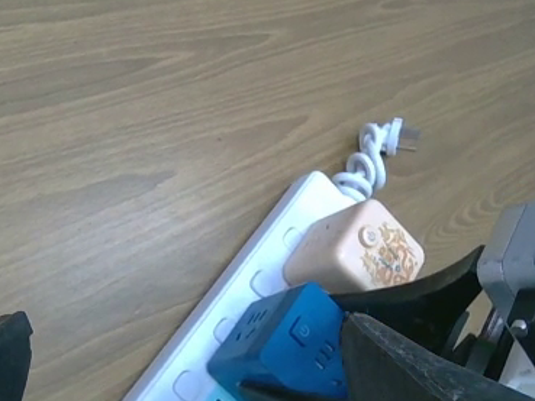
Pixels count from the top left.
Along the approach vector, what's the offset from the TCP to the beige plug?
about 13.1 centimetres
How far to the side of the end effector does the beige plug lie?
right by 9.3 centimetres
